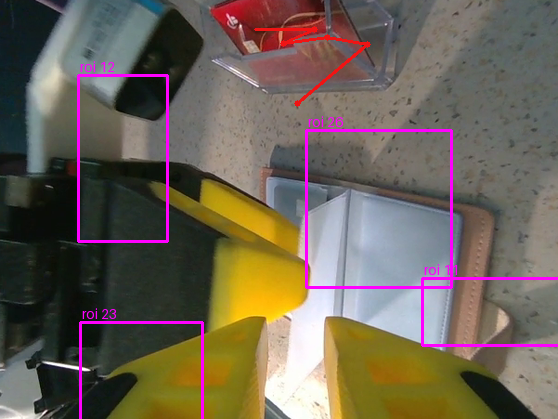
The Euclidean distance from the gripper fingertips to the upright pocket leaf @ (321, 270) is 0.104 m.
